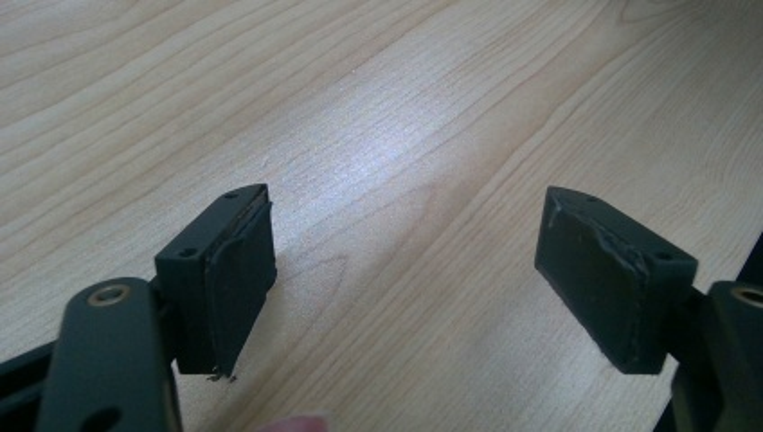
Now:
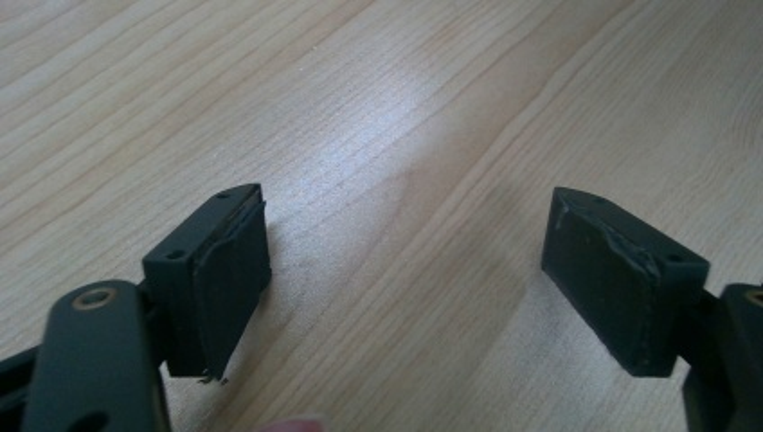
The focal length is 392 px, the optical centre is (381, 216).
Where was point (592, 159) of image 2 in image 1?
[587, 184]
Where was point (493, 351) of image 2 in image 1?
[499, 342]
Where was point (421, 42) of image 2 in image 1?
[445, 73]
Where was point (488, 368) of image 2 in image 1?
[494, 355]
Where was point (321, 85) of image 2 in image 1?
[357, 104]
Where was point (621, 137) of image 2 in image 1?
[612, 167]
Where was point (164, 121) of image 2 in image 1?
[221, 126]
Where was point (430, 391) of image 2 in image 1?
[445, 372]
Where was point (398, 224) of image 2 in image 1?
[421, 228]
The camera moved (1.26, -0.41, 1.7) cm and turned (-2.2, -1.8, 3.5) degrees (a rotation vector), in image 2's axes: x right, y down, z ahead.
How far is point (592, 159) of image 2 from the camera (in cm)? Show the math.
Same point in image 1: (587, 184)
Lens distortion: small
Corrected for the turn = (587, 184) rotated by (2.2, 1.8, -3.5) degrees = (601, 155)
Disparity in x = 601 − 592 = 9 px, too small to triangulate
Depth by eye ≈ 12.8 cm
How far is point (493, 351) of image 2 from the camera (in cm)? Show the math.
Same point in image 1: (499, 342)
Lens distortion: small
Corrected for the turn = (499, 342) rotated by (2.2, 1.8, -3.5) degrees = (518, 319)
Disparity in y = 319 − 351 = -32 px
Pixels from centre = 319 − 216 = 103 px
Depth = (focal length × move down − pixels from centre × move ahead) ÷ disparity = (392 × (-0.41) − 103 × 1.7) ÷ (-32) = (-160.72 − 175.1) ÷ (-32) = -335.82 ÷ (-32) = 10.5 cm
